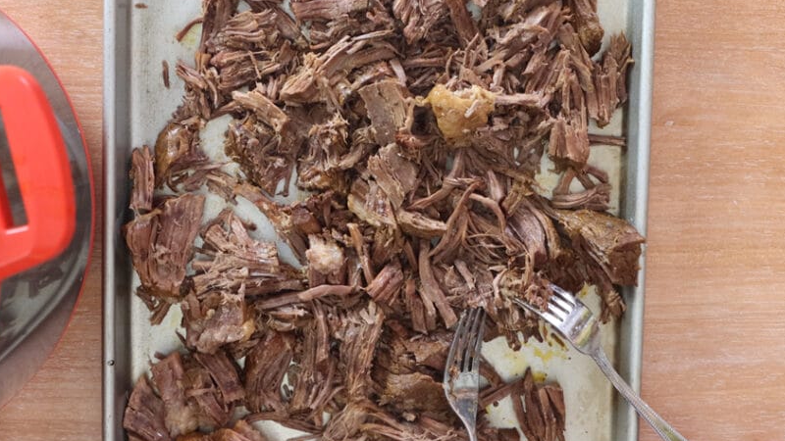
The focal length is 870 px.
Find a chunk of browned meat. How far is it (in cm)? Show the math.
Position in the image: (165, 243)
Edge pixels: (149, 293), (180, 195)
Apparent span = sqrt((180 - 149)^2 + (293 - 195)^2) = 103 px
True span ≈ 6.4 cm
Depth = focal length * true span / apparent span = 870 * 6.4 / 103 = 54.1 cm
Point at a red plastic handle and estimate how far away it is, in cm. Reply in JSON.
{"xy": [28, 165], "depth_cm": 42.9}
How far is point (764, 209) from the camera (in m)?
0.58
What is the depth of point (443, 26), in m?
0.55
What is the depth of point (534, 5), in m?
0.55
